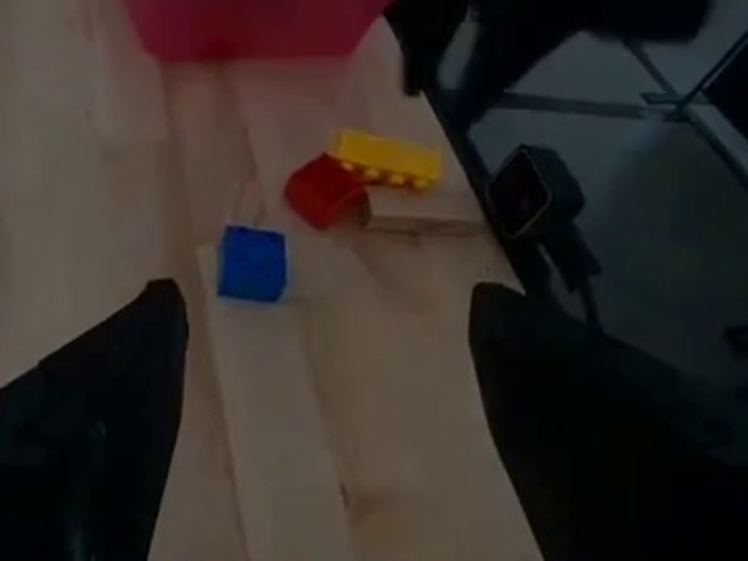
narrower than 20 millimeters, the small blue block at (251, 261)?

no

